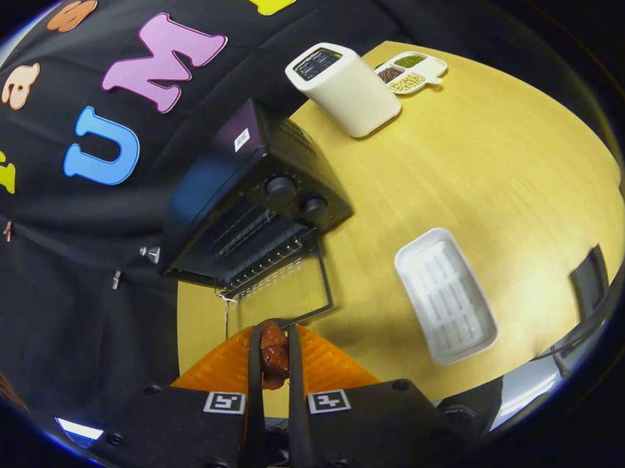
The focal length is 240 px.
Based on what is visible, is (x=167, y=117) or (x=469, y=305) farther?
(x=167, y=117)

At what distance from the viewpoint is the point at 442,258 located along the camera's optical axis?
26.3cm

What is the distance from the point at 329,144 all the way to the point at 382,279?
0.341 metres

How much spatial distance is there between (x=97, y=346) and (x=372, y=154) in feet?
4.222

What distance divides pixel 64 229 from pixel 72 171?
35.4 centimetres

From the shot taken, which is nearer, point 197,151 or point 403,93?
point 403,93

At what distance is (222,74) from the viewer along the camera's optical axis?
1.873 ft

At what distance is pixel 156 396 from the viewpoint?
4.9cm

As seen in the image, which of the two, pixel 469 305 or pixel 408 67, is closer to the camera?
pixel 469 305

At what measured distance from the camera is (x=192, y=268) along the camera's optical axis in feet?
1.439

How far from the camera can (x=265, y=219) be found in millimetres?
462

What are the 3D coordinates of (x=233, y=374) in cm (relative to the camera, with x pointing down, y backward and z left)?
(6.7, -8.0, 2.9)

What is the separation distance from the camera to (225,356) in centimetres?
9.5

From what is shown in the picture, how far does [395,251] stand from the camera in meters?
0.322

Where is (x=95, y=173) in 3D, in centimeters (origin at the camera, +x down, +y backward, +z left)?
(-27.7, -64.1, 83.1)

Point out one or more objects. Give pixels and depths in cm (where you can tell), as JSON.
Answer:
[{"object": "wire rack", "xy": [254, 247]}, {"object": "white ribbed tray", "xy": [444, 296], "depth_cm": 24.7}, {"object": "white box-shaped appliance", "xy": [346, 90], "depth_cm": 32.1}, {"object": "black toaster oven", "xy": [250, 190], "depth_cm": 28.3}, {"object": "wooden table", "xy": [495, 169]}, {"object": "small white divided dish", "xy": [413, 72], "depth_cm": 36.8}]

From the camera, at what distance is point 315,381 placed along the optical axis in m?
0.079

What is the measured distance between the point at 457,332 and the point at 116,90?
105.4 cm
